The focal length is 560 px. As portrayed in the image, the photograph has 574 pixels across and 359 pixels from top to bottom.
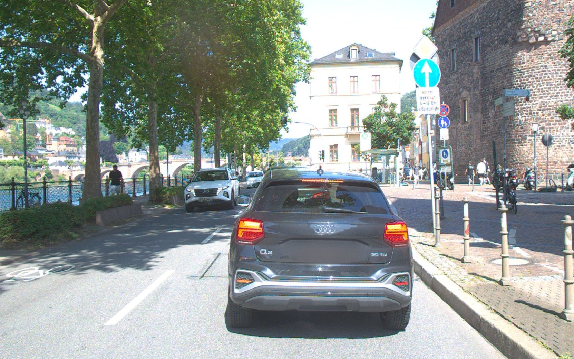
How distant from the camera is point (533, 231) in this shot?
431 inches

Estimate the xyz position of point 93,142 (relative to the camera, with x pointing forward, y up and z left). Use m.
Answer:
(18.89, 1.19, 6.48)

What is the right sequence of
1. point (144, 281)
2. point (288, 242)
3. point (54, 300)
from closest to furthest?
point (288, 242), point (54, 300), point (144, 281)

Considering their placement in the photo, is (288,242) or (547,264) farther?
(547,264)

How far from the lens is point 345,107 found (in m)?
68.5

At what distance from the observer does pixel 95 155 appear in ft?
62.1

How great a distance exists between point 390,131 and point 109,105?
20959mm

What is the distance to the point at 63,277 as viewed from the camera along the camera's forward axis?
28.3ft

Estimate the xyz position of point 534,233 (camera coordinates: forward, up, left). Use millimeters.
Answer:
(10684, -1001, -4808)

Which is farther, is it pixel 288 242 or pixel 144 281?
pixel 144 281

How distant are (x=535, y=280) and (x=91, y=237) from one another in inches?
451

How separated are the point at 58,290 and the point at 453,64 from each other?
1893 inches

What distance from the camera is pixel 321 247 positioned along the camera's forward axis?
16.1 feet

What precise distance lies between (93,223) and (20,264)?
264 inches

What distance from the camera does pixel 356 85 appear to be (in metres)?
68.7

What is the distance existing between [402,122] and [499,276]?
37368mm

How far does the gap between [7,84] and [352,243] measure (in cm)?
2145

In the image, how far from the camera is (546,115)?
38226 millimetres

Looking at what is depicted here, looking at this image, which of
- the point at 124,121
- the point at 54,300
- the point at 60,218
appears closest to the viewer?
the point at 54,300

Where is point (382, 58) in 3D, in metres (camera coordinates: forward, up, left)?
(67.85, 14.18, -11.77)

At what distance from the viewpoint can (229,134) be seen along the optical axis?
71.1 metres

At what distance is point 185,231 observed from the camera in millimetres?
14465

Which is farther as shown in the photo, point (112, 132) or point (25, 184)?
point (112, 132)
